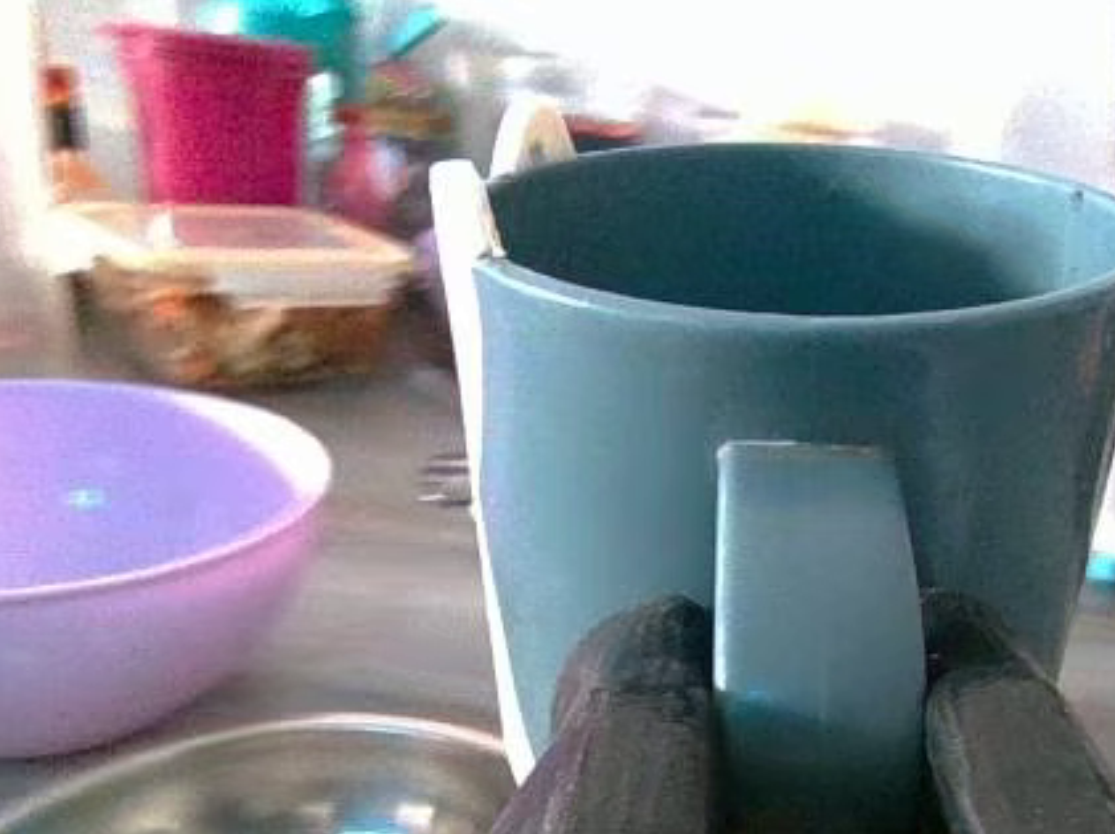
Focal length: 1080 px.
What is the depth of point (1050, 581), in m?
0.114
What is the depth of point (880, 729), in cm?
7.1
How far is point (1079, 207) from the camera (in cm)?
13.4
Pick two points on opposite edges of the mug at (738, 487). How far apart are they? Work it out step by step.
True size ≈ 6.6 cm
Edges: (470, 455), (1090, 531)
Size in the image = √((1090 − 470)² + (531 − 455)²) = 625 px
